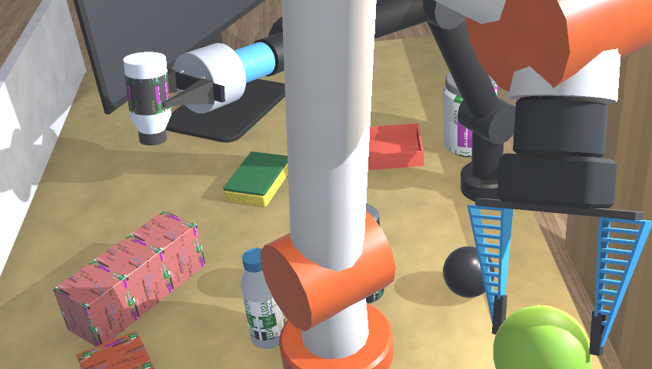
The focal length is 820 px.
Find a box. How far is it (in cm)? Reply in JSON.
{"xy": [130, 278], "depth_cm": 106.6}
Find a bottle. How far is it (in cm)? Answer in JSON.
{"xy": [148, 95], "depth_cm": 84.8}
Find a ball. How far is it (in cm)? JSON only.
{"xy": [464, 272], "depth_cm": 103.7}
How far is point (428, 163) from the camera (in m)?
1.347
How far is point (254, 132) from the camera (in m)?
1.480
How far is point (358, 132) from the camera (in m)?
0.766
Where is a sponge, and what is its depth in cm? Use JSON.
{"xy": [257, 179], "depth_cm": 130.3}
